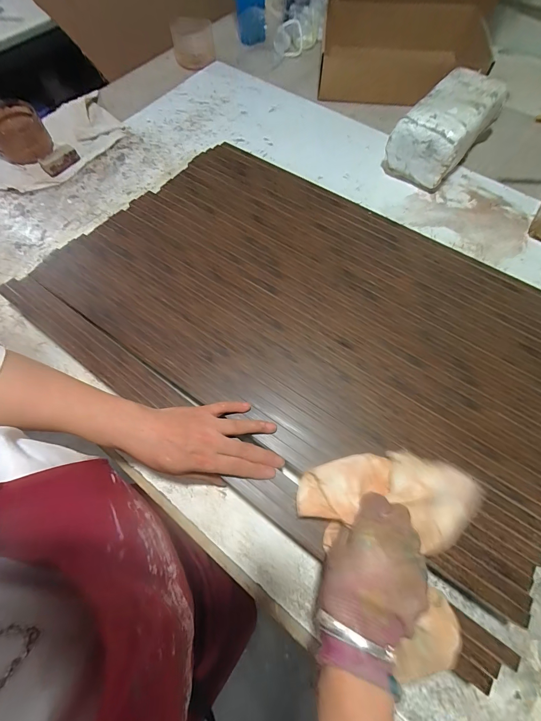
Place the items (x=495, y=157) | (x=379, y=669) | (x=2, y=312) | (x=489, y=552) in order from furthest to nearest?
(x=495, y=157), (x=2, y=312), (x=489, y=552), (x=379, y=669)

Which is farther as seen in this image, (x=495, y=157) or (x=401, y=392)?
(x=495, y=157)

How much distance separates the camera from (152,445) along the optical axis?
31.3cm

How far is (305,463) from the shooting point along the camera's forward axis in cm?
35.2

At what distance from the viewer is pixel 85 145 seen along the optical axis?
0.682 meters

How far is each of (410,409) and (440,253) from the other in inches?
10.37

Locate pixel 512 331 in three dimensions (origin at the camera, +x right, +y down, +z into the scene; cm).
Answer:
(34.1, -4.0, 42.2)

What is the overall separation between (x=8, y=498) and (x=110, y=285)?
35.1cm

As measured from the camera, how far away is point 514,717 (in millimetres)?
300

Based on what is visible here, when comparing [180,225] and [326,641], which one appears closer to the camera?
[326,641]

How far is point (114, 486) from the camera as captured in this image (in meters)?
0.276

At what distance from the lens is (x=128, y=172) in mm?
642

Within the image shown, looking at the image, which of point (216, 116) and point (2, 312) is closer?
point (2, 312)

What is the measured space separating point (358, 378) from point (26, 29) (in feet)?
5.825

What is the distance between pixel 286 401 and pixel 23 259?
53.9cm

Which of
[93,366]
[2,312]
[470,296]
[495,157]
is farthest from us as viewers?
[495,157]

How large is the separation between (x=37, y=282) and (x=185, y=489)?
381mm

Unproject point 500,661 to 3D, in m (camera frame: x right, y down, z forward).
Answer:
(0.216, 0.282, 0.281)

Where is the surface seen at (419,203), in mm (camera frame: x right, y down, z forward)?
(290, -304, 583)

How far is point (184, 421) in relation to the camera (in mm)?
337

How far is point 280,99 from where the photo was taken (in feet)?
2.279

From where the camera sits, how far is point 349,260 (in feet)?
1.566

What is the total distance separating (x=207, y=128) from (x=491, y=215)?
63.0 cm
